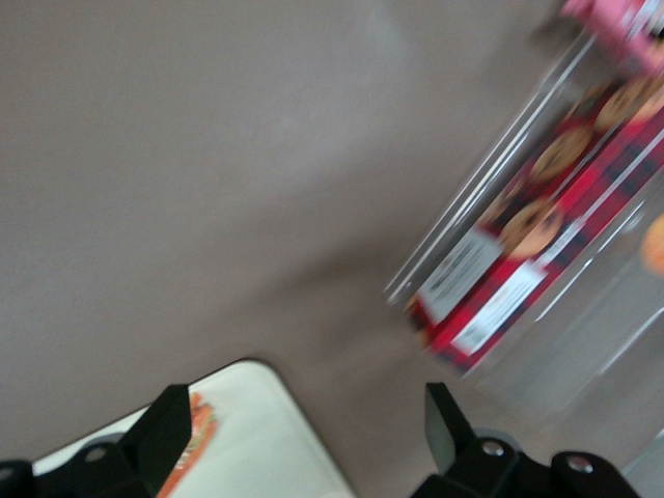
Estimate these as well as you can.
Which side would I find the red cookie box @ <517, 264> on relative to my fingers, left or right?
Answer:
right
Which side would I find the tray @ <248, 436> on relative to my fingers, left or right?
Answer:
left
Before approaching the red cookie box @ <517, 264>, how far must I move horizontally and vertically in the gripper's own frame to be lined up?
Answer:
13.2 centimeters right, then 2.8 centimeters up
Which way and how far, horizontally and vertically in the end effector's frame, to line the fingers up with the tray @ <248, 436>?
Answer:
8.7 centimeters left, then 18.4 centimeters down
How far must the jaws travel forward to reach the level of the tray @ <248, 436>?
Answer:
25.6 centimeters
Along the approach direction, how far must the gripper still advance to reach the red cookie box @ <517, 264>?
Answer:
12.2 centimeters
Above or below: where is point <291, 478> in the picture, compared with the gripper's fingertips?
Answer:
below
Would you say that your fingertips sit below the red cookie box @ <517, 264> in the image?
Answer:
yes
